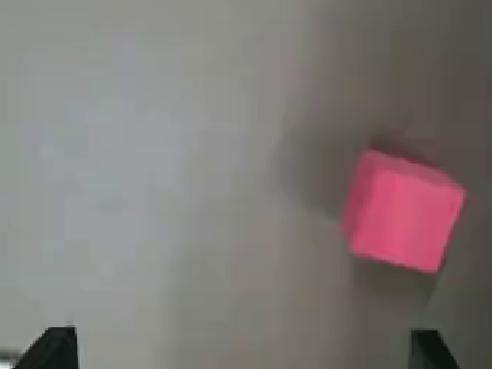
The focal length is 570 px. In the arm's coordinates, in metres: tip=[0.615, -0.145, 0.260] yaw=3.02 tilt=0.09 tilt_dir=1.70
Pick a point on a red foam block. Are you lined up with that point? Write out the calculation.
Red foam block: pixel (402, 211)
Where the gripper would land: (263, 148)
Offset right in the image ≈ 0.088 m
Offset up in the image ≈ -0.030 m
Image right, in the arm's axes = (cos(yaw), sin(yaw)) = (cos(3.02), sin(3.02)) = (-0.993, 0.121)
Image up, in the arm's axes = (-sin(yaw), cos(yaw)) = (-0.121, -0.993)
Move = offset right × image right + offset up × image up = 0.088 × (-0.993, 0.121) + (-0.030) × (-0.121, -0.993) = (-0.084, 0.040) m
Goal = tip + move = (0.615, -0.145) + (-0.084, 0.040) = (0.531, -0.105) m
Distance to move = √((-0.084)² + 0.040²) = 0.093 m
Lined up (within 0.02 m)? 0.093 ≥ 0.02, so no
